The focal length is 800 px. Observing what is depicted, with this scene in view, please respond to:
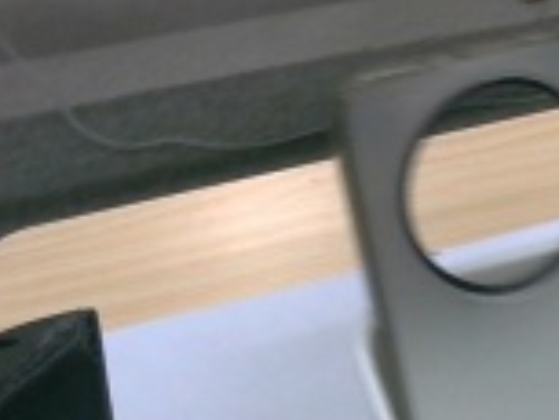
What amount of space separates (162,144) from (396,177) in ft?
4.586

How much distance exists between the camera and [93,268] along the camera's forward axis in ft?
1.286

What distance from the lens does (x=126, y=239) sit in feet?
1.326

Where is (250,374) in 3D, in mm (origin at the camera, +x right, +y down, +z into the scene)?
(-10, 63, 308)

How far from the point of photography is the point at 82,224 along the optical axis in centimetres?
41.7

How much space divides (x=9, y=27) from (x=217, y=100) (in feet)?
1.939

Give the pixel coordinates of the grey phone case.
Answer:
(520, 388)

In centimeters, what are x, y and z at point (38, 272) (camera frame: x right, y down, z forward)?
(-10.9, 3.0, 39.6)

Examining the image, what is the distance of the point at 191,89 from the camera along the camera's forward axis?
5.475 feet

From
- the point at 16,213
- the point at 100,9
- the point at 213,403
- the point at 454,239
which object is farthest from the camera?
the point at 100,9

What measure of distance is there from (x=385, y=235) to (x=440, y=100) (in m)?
0.033

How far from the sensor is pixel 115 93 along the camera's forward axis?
1.697m

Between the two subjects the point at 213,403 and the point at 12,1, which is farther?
the point at 12,1

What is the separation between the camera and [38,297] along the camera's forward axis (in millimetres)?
384

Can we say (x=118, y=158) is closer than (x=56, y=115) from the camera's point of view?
Yes

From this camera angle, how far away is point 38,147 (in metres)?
1.600

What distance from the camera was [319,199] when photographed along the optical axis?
15.90 inches

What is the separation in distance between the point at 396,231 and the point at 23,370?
0.114 m
